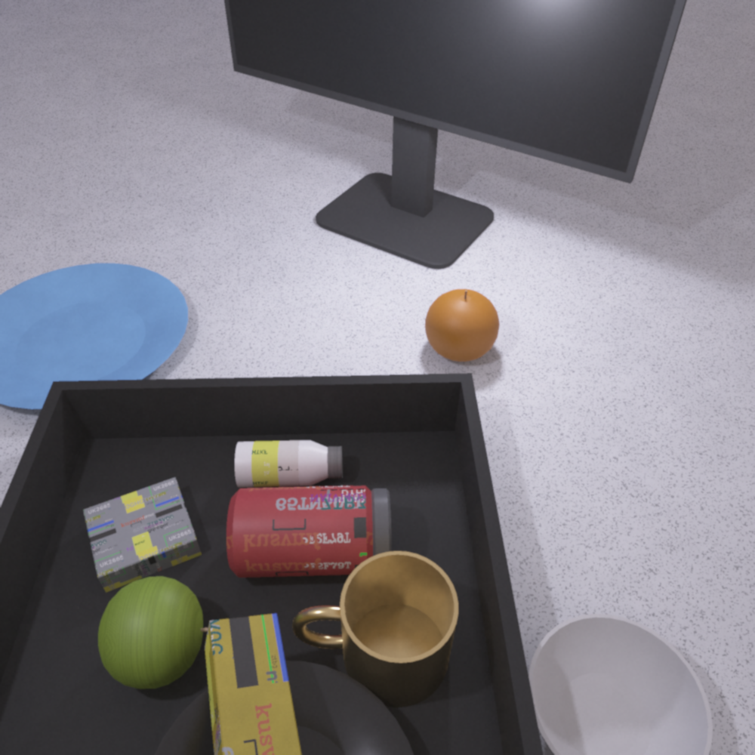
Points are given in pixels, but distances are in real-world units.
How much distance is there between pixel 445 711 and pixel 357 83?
739 mm

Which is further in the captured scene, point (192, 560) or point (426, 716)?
point (192, 560)

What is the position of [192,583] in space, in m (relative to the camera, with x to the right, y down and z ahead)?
(-0.158, 0.175, 0.583)

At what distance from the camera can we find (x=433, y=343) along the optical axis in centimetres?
75.3

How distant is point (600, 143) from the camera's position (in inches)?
30.03

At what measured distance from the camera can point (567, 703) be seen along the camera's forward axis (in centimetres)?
51.5

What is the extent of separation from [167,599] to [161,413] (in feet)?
0.737

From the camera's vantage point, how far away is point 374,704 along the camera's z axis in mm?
480

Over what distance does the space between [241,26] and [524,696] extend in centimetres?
88.8

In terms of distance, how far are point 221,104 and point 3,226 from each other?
1.562ft

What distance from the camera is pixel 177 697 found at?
1.696 feet

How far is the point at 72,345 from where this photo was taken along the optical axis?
0.790 m

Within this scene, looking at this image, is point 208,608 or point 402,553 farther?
point 208,608

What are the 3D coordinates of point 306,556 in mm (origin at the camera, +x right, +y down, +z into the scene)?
(-57, 143, 544)

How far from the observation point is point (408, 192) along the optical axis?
0.963 meters

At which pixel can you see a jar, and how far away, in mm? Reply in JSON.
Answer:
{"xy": [306, 530], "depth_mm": 542}

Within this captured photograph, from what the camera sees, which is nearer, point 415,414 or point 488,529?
point 488,529

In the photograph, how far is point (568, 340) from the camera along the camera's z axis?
80.9 cm

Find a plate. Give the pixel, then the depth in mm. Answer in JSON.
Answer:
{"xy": [86, 328], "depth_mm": 811}
